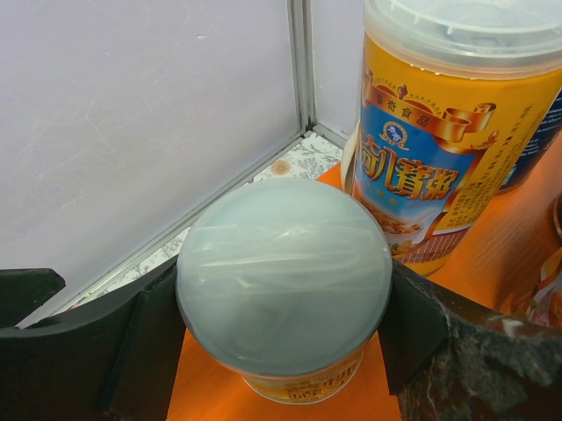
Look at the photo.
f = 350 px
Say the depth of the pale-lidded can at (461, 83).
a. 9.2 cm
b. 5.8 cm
a.
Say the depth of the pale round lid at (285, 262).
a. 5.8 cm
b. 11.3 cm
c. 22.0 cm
b.
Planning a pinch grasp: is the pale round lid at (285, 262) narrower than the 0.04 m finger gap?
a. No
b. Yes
a.
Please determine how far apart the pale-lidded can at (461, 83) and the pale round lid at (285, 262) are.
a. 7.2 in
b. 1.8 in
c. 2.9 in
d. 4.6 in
c.
